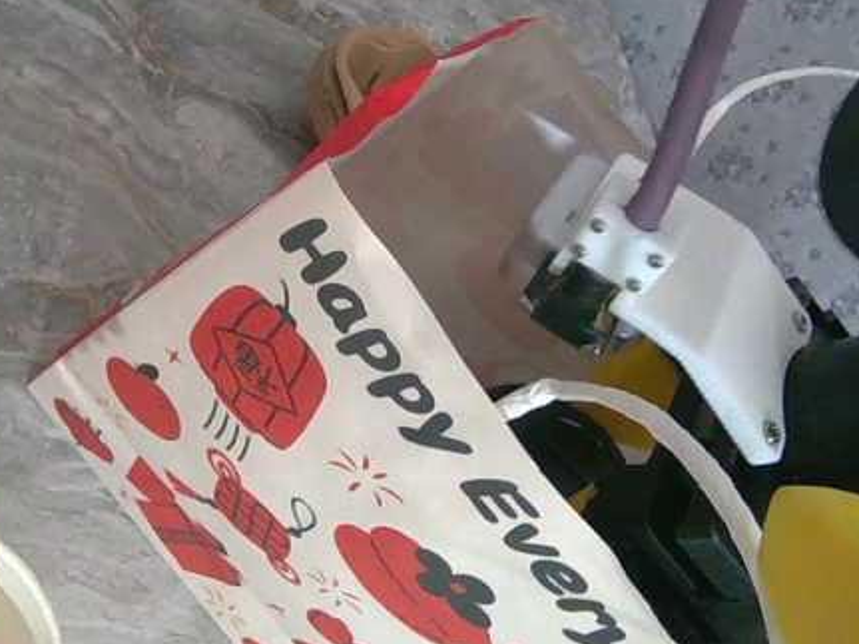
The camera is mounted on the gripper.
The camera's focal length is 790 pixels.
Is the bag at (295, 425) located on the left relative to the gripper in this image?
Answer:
Yep
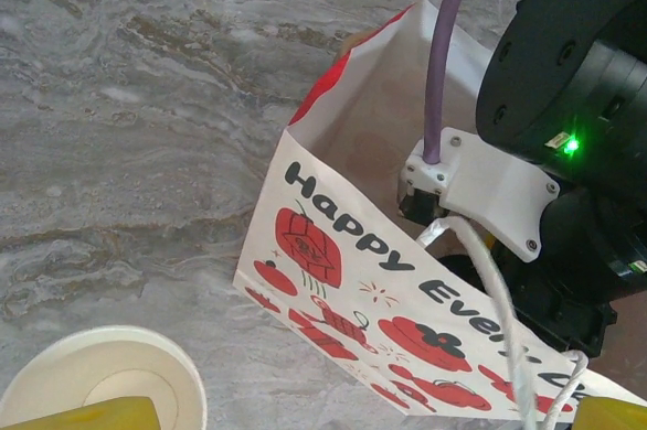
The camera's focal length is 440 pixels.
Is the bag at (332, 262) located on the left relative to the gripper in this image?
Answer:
Yep
